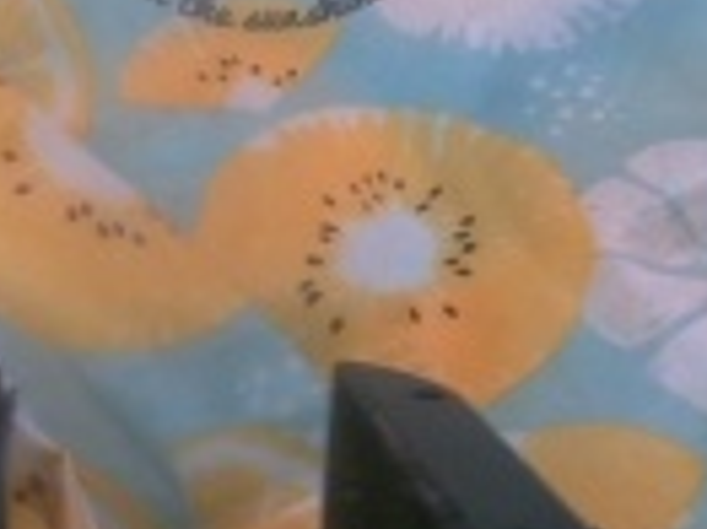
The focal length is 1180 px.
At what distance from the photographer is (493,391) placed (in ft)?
0.49

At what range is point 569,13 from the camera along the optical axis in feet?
0.58

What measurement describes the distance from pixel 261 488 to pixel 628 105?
80mm

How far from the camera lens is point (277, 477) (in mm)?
126

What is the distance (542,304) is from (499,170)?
0.02m

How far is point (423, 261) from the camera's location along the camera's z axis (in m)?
0.15

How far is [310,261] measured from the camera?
0.15 meters

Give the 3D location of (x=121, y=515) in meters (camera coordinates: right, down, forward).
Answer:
(-0.024, 0.026, 0.121)

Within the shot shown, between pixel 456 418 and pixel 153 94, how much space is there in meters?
0.08

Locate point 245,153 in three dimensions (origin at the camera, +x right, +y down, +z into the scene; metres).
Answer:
(-0.015, -0.015, 0.161)

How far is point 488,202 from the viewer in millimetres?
161

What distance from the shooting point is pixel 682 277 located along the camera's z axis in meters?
0.16

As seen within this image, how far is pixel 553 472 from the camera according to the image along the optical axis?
0.14 m

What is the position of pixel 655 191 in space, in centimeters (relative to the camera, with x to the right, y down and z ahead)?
(3.7, -0.9, 16.7)

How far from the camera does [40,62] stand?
163 millimetres

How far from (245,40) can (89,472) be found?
0.07m
